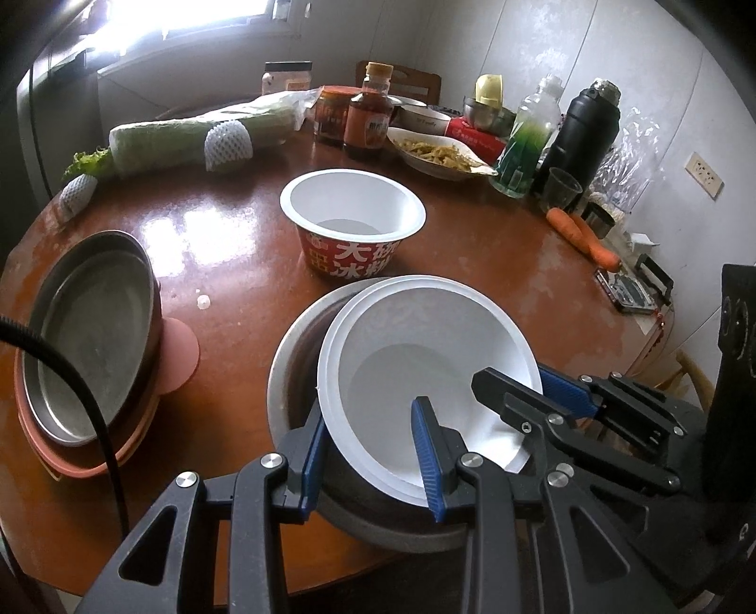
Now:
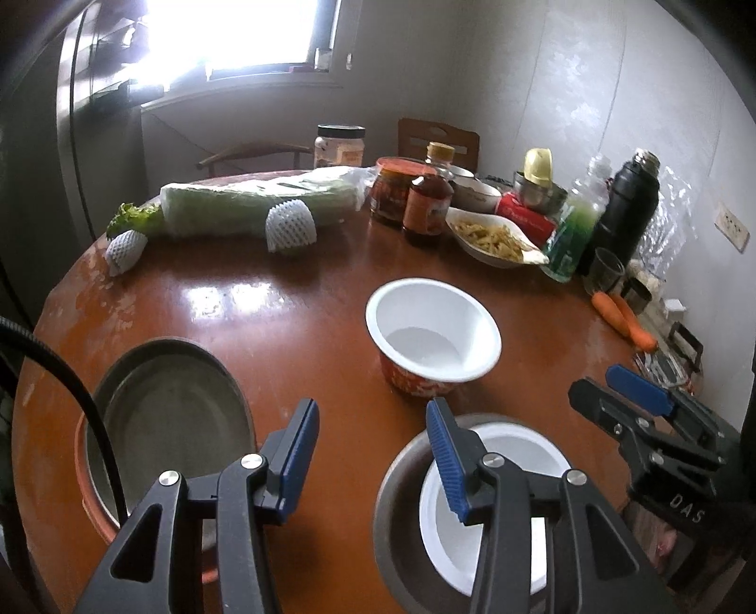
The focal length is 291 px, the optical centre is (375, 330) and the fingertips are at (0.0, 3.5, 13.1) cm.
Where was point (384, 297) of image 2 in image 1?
[302, 183]
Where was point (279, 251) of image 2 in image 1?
[217, 170]
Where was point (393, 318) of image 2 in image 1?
[316, 207]
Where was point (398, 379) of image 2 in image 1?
[315, 257]
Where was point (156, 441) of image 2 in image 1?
[82, 336]
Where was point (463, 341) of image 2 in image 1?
[390, 226]
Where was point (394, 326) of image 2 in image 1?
[317, 216]
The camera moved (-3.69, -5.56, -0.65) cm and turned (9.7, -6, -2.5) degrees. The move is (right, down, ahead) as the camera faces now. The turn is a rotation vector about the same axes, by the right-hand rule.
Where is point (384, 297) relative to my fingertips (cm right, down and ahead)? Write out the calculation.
In image 1: (302, 183)
Lens distortion: too large to triangulate
Depth by eye ≈ 23.5 cm
Right of the camera = (x - centre x) × depth / focal length = (384 - 375) × 23.5 / 291 = 0.7 cm
Down from the camera = (y - centre y) × depth / focal length = (297 - 330) × 23.5 / 291 = -2.7 cm
From the fingertips = (right, down, depth) - fingertips = (0.7, -2.7, 23.5) - (0.0, 3.5, 13.1) = (0.7, -6.2, 10.4) cm
Would the fingertips close on that exact spot? no
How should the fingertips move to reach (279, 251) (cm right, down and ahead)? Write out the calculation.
In image 1: (217, 170)
Lens distortion: too large to triangulate
Depth by eye ≈ 33.3 cm
Right of the camera ≈ -11.7 cm
Down from the camera ≈ -9.6 cm
From the fingertips = (right, down, depth) - fingertips = (-11.7, -9.6, 33.3) - (0.0, 3.5, 13.1) = (-11.7, -13.1, 20.2) cm
Would the fingertips close on that exact spot? no
